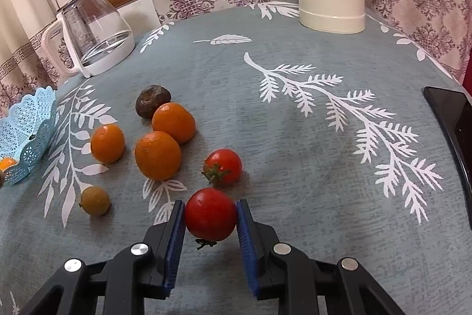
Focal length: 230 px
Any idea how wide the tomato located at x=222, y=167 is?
2.7 cm
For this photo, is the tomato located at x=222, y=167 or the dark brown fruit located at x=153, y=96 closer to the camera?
the tomato
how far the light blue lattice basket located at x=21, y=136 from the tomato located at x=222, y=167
42.1 cm
